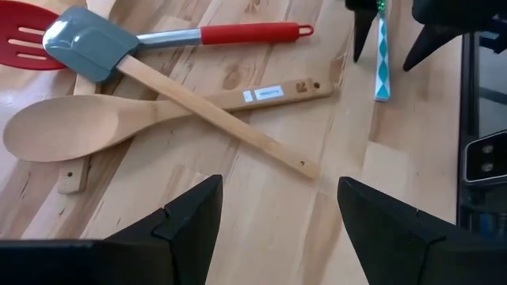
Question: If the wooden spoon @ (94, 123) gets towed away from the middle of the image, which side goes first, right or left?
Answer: Left

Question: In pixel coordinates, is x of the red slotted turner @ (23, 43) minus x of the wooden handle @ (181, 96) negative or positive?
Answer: Negative

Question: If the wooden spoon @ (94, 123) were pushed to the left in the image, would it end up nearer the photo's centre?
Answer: No

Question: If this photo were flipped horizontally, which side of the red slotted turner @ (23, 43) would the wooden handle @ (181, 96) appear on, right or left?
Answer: Left

